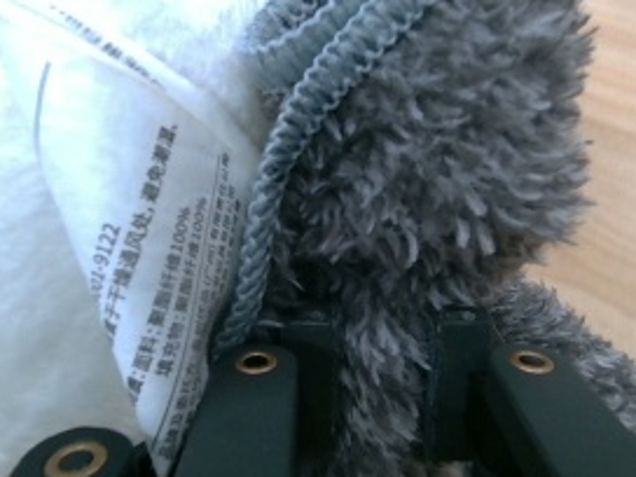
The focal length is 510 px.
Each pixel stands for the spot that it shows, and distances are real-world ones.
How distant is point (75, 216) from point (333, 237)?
0.04 meters

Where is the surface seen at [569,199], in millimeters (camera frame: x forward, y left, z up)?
(81, -40, 6)

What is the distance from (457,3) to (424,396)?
6.1 cm

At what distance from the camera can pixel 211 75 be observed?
0.07 meters

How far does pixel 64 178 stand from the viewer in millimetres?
66

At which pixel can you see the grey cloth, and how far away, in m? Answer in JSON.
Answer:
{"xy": [436, 183], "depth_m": 0.077}

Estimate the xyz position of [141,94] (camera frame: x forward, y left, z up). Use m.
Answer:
(0.068, 0.024, 0.019)

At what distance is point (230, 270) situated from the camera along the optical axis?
0.248 feet

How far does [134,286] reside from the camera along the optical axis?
2.57 inches

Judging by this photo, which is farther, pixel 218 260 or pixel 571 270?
pixel 571 270

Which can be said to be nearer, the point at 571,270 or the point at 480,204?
the point at 480,204

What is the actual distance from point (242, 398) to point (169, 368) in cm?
1.0

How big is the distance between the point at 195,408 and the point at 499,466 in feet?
0.14

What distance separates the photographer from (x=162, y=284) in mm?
66

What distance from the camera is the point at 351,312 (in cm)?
8.2

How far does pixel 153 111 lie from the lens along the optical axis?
0.07m

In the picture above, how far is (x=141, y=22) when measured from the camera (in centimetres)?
7.2
